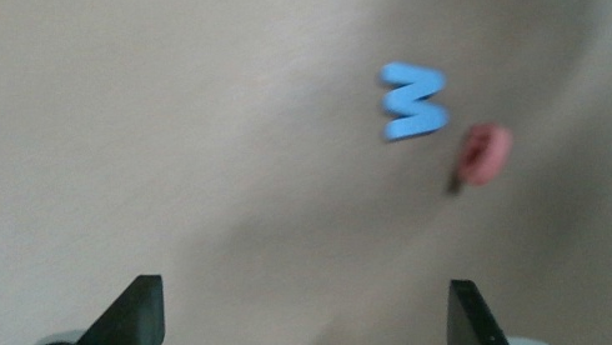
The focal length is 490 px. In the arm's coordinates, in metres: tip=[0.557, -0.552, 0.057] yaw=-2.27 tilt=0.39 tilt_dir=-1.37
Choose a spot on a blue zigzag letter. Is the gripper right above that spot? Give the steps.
Blue zigzag letter: pixel (421, 118)
Spot straight below the gripper: (283, 284)
Offset right in the image ≈ 0.069 m
Offset up in the image ≈ 0.079 m
Image right, in the arm's axes = (cos(yaw), sin(yaw)) = (cos(-2.27), sin(-2.27)) = (-0.644, -0.765)
Image up, in the arm's axes = (-sin(yaw), cos(yaw)) = (0.765, -0.644)
Move = offset right · image right + offset up · image up = 0.069 · (-0.644, -0.765) + 0.079 · (0.765, -0.644) = (0.016, -0.104) m
Goal = tip + move = (0.557, -0.552) + (0.016, -0.104) = (0.573, -0.656) m
Distance to move = √(0.016² + (-0.104)²) = 0.105 m
Lined up (within 0.02 m)? 0.105 ≥ 0.02, so no
